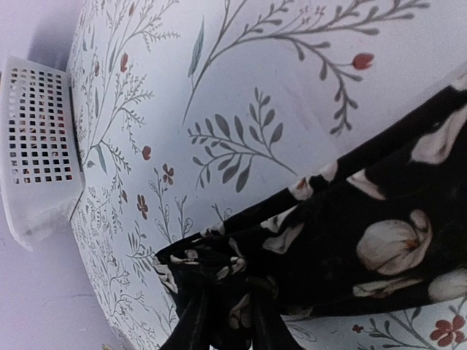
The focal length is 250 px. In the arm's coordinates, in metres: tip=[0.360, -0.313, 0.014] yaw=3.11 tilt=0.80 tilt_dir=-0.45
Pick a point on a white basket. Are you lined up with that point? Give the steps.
White basket: at (41, 179)
Going straight down, the gripper lands at: (248, 286)
Offset right in the picture ≈ -0.251 m
Offset up in the picture ≈ 0.025 m
Picture right, in the arm's axes = (cos(yaw), sin(yaw)) = (cos(3.11), sin(3.11)) = (-1.000, 0.032)
Picture up, in the arm's axes = (-sin(yaw), cos(yaw)) = (-0.032, -1.000)
Move = offset right * picture right + offset up * picture up = -0.251 * (-1.000, 0.032) + 0.025 * (-0.032, -1.000) = (0.250, -0.033) m
New position = tip + move = (0.360, -0.313) + (0.250, -0.033) = (0.610, -0.346) m
Distance to move = sqrt(0.250^2 + (-0.033)^2) = 0.252 m
Lined up (within 0.02 m)? 0.252 >= 0.02, so no
